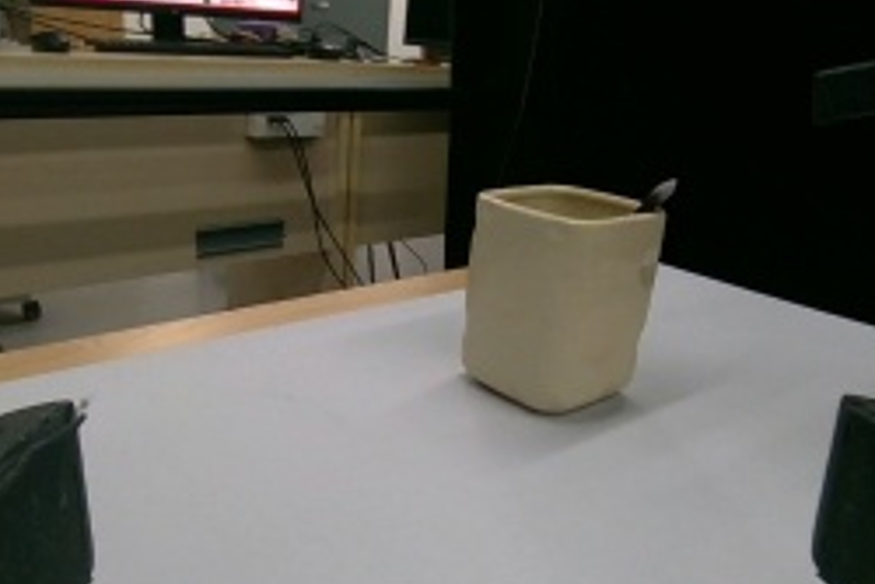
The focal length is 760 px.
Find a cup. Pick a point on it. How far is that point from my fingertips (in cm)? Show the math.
Where the fingertips would meet: at (436, 431), depth ~ 11.4 cm
Cup: at (565, 250), depth ~ 37.0 cm
Ahead = object depth - fingertip depth = 37.0 - 11.4 = 25.6 cm
Right of the fingertips ~ 8.4 cm
Down from the fingertips ~ -7.1 cm
Distance = sqrt(ahead**2 + right**2 + down**2) = sqrt(25.6**2 + 8.4**2 + (-7.1)**2) = 27.9 cm
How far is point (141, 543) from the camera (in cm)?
29.6
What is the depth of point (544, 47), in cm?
137.1
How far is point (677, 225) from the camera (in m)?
1.21
